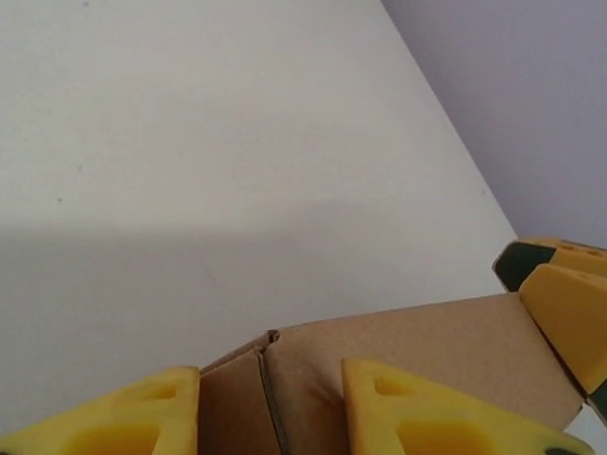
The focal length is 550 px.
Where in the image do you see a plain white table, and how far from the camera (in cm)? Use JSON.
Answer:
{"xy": [110, 87], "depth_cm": 21.9}

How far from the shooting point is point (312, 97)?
1.196 ft

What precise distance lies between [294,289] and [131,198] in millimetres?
89

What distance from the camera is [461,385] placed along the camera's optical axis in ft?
0.400

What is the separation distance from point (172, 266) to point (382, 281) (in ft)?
0.500

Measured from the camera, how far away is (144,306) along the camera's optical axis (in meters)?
0.186

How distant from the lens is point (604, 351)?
0.169 metres

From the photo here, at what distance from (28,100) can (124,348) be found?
93mm

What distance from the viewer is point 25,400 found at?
14.4 centimetres

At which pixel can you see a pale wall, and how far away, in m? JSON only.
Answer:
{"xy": [592, 61], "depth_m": 0.607}

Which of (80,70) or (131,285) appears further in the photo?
(80,70)

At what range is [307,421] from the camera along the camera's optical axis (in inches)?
3.26

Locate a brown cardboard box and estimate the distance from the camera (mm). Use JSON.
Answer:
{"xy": [425, 347], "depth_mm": 120}

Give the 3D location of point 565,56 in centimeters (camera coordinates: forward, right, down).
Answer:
(62.1, 29.4, -19.2)

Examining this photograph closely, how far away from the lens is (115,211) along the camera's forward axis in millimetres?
194

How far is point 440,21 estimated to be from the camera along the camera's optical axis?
27.30 inches

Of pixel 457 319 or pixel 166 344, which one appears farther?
pixel 166 344

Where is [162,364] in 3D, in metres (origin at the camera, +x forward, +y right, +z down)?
(0.182, -0.047, 0.045)

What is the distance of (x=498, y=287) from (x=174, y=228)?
32.8cm

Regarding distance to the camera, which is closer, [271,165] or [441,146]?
[271,165]
